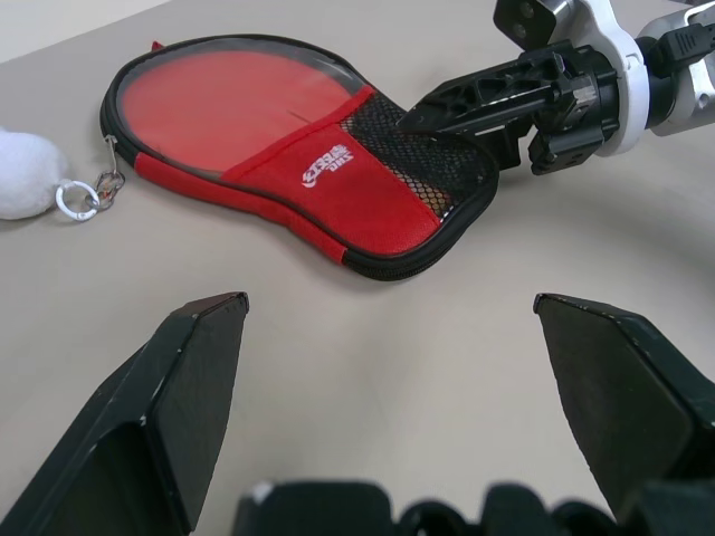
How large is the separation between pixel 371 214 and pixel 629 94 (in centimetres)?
14.0

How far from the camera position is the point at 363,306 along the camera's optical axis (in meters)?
0.213

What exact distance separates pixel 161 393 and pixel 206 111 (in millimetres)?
281

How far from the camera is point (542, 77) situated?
21.3 centimetres

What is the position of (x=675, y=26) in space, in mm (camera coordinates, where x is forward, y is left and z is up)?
(218, -157, 121)

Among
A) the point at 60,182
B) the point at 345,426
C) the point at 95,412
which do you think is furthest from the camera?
the point at 60,182

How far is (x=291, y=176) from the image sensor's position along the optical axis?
259mm

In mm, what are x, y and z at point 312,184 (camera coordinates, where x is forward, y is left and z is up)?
(255, 26, 49)

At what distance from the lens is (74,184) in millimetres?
246

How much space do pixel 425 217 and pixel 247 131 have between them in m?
0.133

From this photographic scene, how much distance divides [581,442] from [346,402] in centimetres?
10.8

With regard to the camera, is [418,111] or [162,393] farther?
[418,111]

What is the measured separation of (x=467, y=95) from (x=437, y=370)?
133mm

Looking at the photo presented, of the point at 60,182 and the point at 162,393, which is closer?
the point at 162,393

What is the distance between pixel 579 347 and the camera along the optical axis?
0.087m

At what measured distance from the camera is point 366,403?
0.179 metres

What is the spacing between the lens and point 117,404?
61 millimetres

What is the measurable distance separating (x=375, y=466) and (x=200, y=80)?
0.963ft

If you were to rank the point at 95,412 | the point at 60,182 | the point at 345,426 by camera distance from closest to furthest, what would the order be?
the point at 95,412
the point at 345,426
the point at 60,182

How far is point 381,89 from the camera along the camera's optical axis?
345 millimetres

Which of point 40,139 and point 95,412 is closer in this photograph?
point 95,412

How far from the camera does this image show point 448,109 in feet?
0.720

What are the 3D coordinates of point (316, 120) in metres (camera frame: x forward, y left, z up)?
(0.301, 0.028, 0.101)
